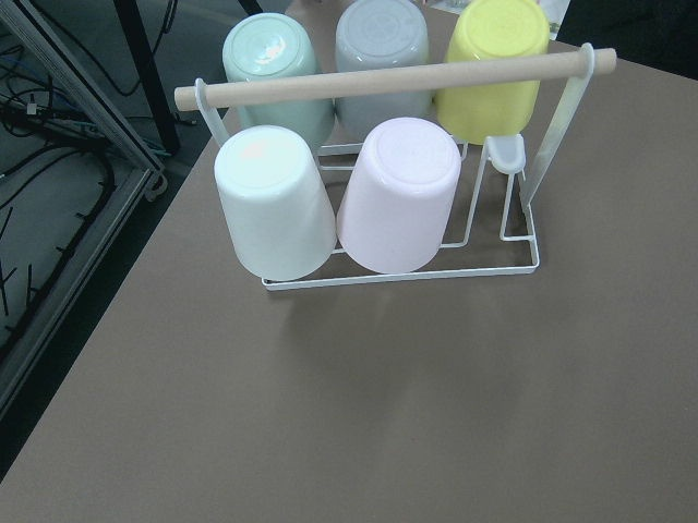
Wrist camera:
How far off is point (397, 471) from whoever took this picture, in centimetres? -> 37.5 cm.
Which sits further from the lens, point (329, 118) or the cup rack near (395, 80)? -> Point (329, 118).
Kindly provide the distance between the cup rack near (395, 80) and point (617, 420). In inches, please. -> 11.5 in.
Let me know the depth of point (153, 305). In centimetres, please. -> 43.6 cm.
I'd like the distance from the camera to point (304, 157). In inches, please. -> 11.3 in.
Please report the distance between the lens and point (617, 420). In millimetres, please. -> 374 mm.
